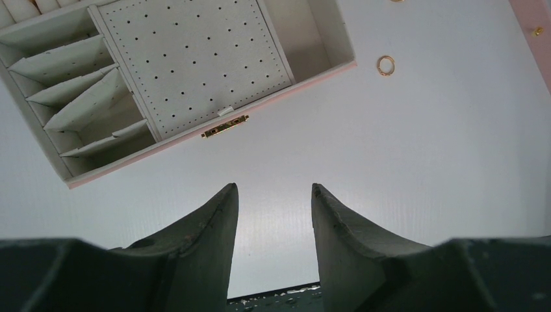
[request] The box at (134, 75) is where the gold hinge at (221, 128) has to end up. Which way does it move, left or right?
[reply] Left
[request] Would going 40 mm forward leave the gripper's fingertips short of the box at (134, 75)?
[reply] Yes
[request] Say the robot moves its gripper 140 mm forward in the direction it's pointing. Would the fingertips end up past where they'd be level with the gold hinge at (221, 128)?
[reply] Yes
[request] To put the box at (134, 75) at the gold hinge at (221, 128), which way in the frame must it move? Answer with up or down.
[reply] Down
